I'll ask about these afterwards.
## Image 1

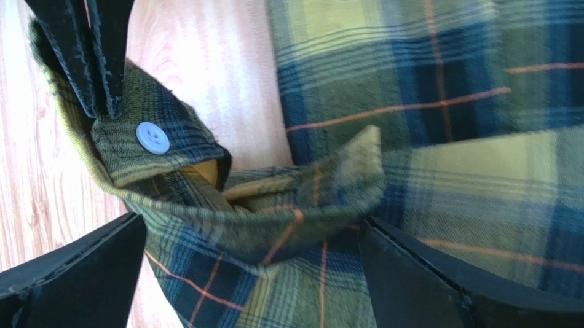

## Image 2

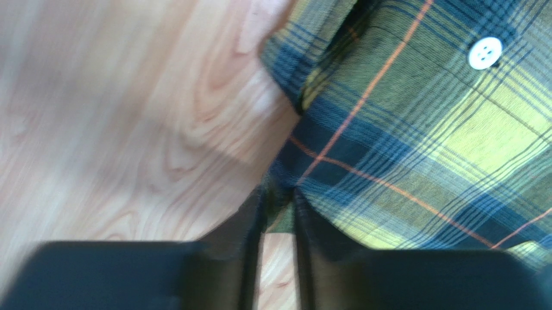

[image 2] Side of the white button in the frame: right.
